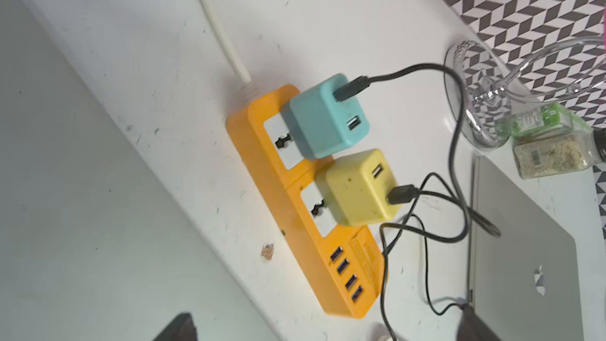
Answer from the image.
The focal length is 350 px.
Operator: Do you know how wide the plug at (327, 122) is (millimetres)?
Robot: ~53 millimetres.
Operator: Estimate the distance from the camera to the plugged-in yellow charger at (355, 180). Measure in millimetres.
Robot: ~233 millimetres.
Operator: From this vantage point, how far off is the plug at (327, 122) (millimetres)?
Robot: ~228 millimetres.
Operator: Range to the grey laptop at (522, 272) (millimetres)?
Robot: ~456 millimetres.
